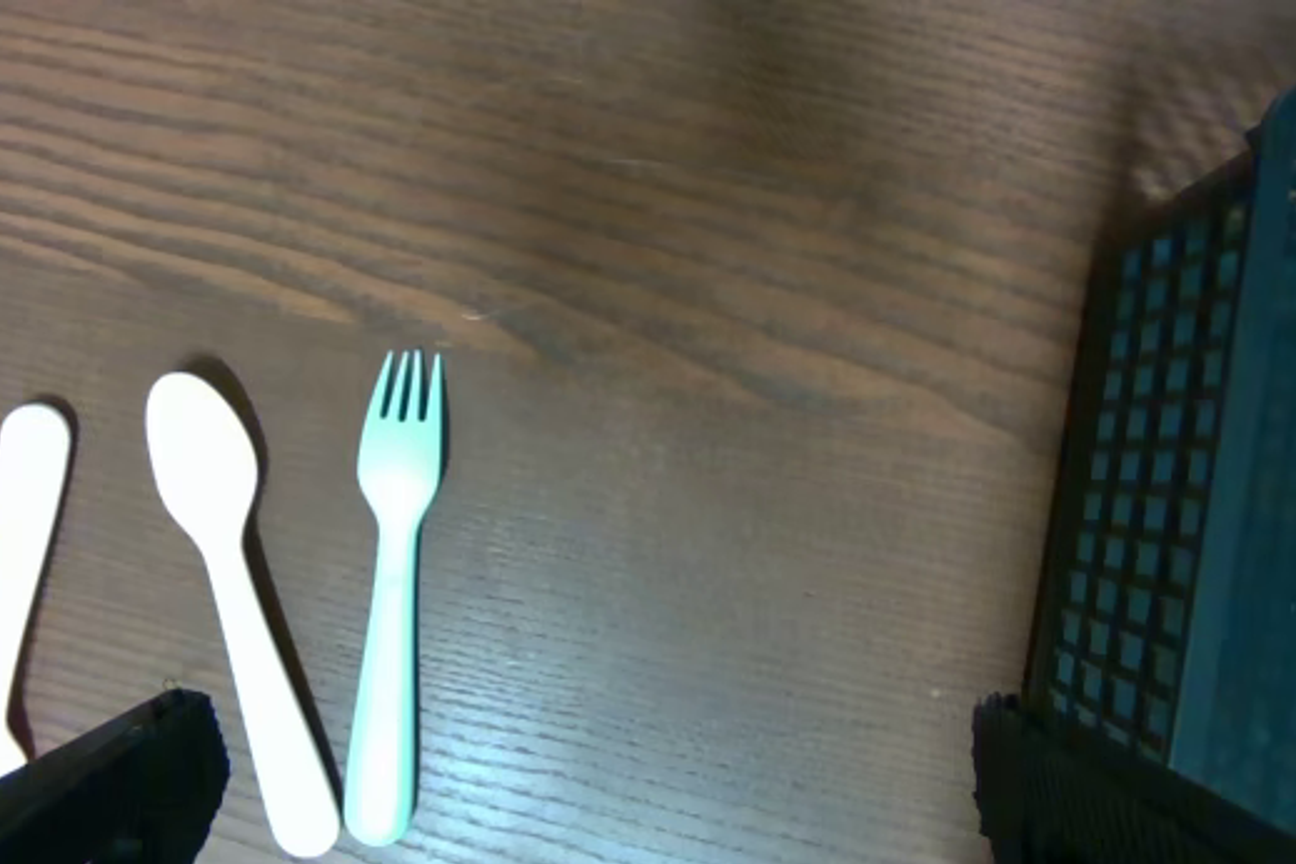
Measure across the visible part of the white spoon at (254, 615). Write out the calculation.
Actual size ≈ 16.0 cm
Opposite edges: (174, 373), (330, 844)
Apparent size = sqrt((330 - 174)^2 + (844 - 373)^2) = 496 px
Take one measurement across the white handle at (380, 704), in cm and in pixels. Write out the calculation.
Actual size ≈ 10.3 cm
Opposite edges: (380, 528), (380, 845)
Apparent size = 845 - 528 = 317 px
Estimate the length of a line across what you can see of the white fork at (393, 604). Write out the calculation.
Actual size ≈ 15.9 cm
Opposite edges: (384, 845), (404, 354)
Apparent size = sqrt((404 - 384)^2 + (845 - 354)^2) = 491 px
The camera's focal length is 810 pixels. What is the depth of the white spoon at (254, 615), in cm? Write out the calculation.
Depth = focal length * actual size / apparent size = 810 * 16.0 / 496 = 26.1 cm
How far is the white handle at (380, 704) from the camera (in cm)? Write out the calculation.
Depth = focal length * actual size / apparent size = 810 * 10.3 / 317 = 26.3 cm
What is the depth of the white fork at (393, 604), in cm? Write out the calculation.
Depth = focal length * actual size / apparent size = 810 * 15.9 / 491 = 26.2 cm
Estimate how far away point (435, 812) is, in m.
0.266
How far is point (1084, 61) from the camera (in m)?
0.264
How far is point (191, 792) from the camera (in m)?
0.091
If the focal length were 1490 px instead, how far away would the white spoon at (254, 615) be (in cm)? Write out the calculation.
Depth = focal length * actual size / apparent size = 1490 * 16.0 / 496 = 48.1 cm
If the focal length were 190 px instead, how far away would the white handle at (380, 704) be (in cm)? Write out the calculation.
Depth = focal length * actual size / apparent size = 190 * 10.3 / 317 = 6.2 cm
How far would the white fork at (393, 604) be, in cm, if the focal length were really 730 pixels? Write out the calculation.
Depth = focal length * actual size / apparent size = 730 * 15.9 / 491 = 23.6 cm
